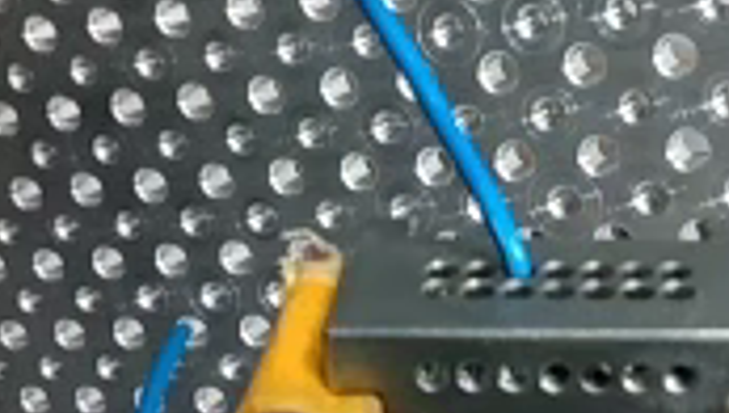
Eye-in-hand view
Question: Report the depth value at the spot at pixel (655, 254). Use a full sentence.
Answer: The camera is separated from the spot at pixel (655, 254) by 5 inches.

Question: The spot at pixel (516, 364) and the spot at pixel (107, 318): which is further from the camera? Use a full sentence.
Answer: Of the spot at pixel (516, 364) and the spot at pixel (107, 318), the more distant from the viewpoint is the spot at pixel (107, 318).

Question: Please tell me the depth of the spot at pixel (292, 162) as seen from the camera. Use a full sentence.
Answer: The estimated depth of the spot at pixel (292, 162) from the camera is 12 inches.

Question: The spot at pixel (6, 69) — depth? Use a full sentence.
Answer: The spot at pixel (6, 69) sits 13 inches from the camera.

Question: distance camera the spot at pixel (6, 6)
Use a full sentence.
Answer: In this image, the depth of the spot at pixel (6, 6) is roughly 13 inches.

